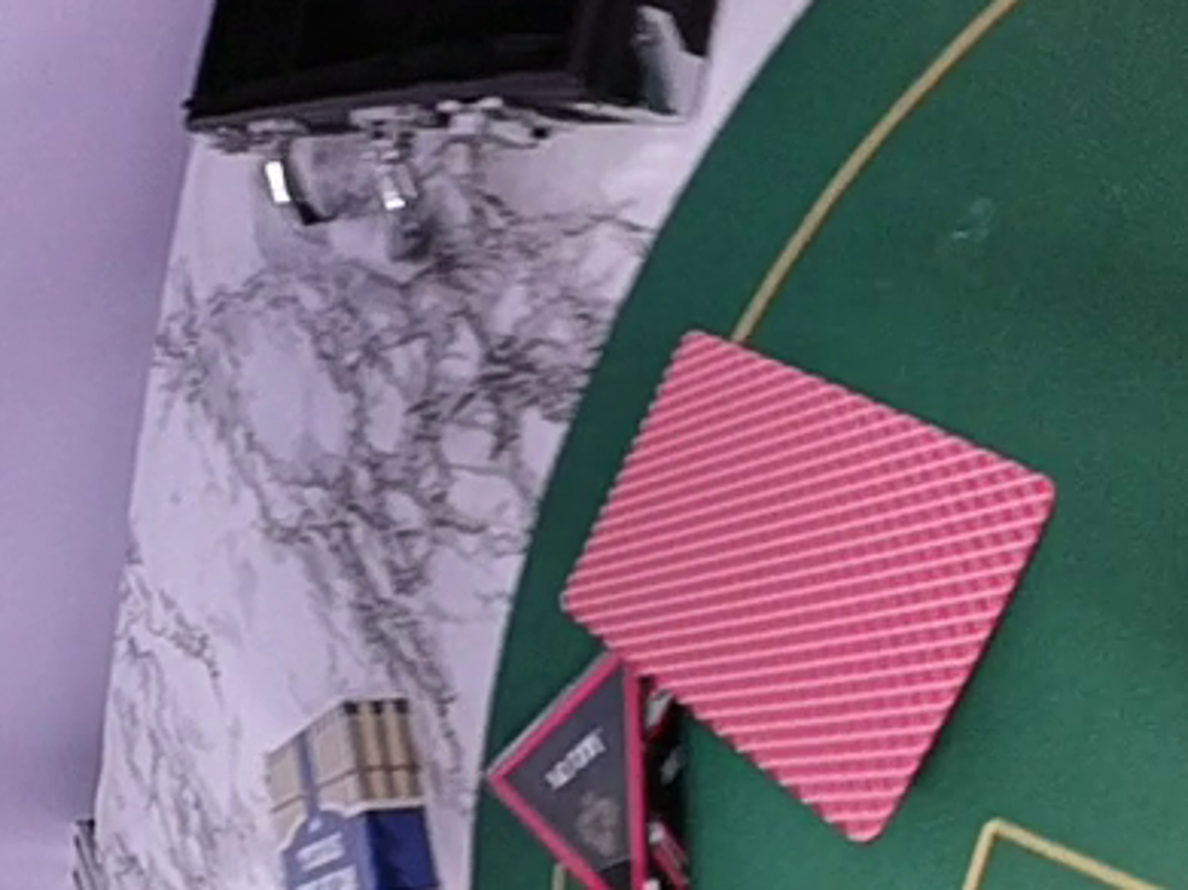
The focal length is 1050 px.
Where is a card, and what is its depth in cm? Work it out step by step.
Position in the image: (808, 559)
Edge pixels: (720, 734), (876, 403)
Span in pixels = sqrt((876 - 720)**2 + (734 - 403)**2) = 366 px
True span ~ 6.3 cm
Depth = focal length * true span / span in pixels = 1050 * 6.3 / 366 = 18.1 cm
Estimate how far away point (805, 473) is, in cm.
17.9
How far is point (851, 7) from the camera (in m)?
0.176
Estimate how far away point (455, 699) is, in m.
0.278
